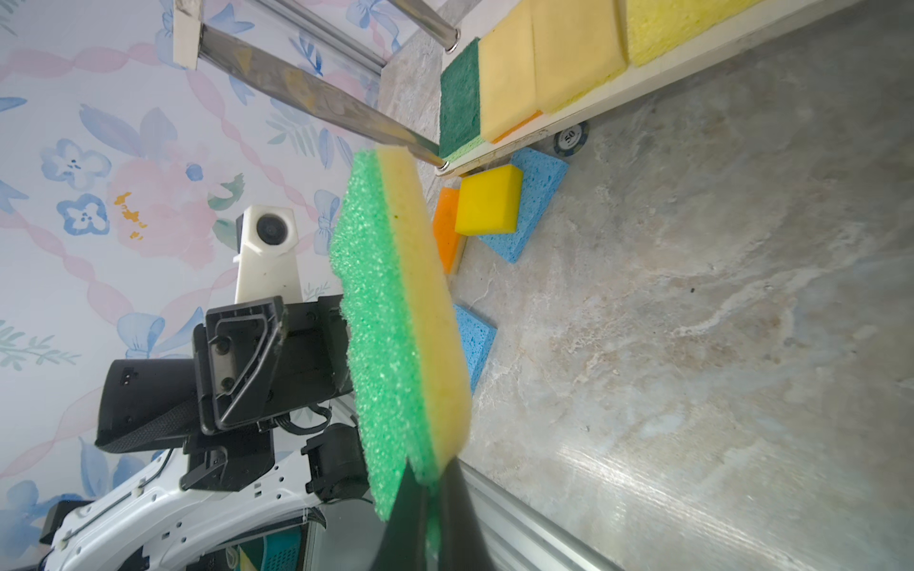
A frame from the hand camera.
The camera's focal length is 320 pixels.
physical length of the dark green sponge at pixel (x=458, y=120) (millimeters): 118
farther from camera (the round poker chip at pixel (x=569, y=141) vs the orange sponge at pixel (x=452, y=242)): orange sponge
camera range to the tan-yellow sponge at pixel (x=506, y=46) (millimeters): 333
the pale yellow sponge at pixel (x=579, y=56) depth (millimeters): 268
